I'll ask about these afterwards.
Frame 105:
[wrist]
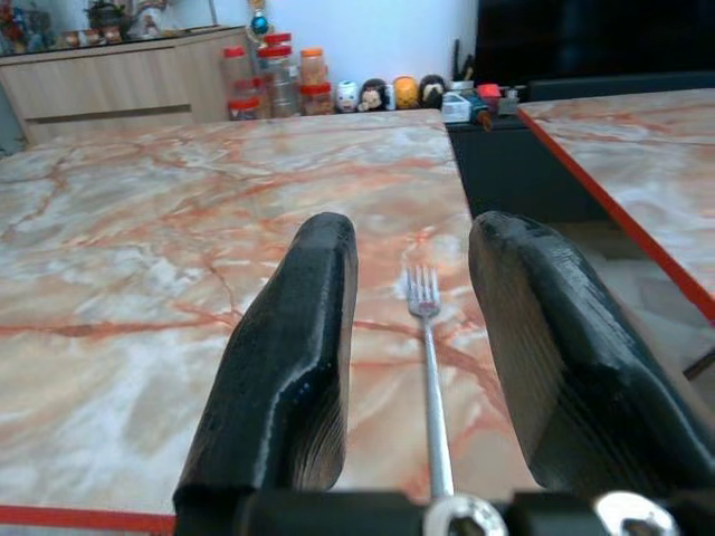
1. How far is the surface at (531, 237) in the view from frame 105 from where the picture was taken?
Around 7.7 cm.
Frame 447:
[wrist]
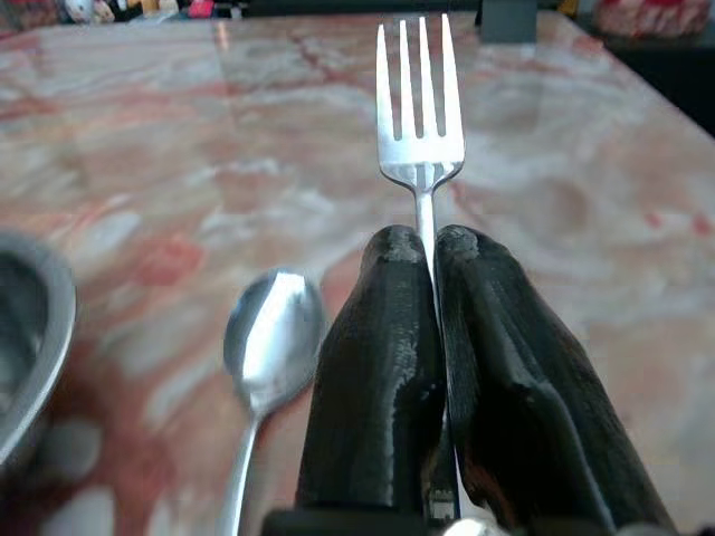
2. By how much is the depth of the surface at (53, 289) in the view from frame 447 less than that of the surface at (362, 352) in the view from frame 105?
13.2 cm.
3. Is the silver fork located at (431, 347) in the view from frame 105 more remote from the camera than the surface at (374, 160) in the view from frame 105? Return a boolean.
False
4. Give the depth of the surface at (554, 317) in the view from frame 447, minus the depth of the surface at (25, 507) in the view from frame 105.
-14.0 cm.
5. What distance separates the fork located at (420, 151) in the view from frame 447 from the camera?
Around 12.0 cm.
